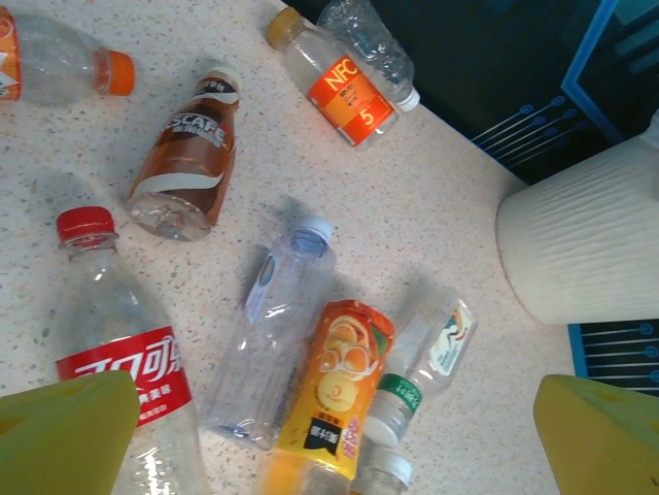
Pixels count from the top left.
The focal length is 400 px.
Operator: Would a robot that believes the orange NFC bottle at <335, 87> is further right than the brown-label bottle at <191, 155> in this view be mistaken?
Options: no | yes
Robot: no
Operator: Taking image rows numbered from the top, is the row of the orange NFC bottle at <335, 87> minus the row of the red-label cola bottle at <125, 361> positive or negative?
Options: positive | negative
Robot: negative
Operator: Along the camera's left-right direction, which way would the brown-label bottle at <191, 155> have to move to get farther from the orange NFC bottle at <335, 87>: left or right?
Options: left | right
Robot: left
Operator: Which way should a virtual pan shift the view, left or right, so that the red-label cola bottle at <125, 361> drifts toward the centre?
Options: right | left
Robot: left
